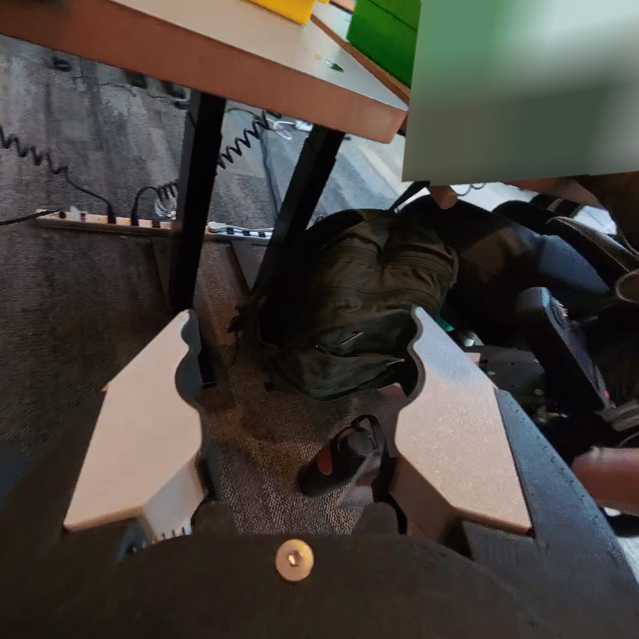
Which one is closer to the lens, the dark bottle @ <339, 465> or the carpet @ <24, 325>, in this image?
The dark bottle

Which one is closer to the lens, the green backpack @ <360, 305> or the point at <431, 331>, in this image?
The point at <431, 331>

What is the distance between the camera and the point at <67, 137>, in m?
~1.228 m

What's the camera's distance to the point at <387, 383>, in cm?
~73.8 cm

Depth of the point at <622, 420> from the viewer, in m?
~0.273 m

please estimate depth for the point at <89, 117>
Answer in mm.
~1376 mm

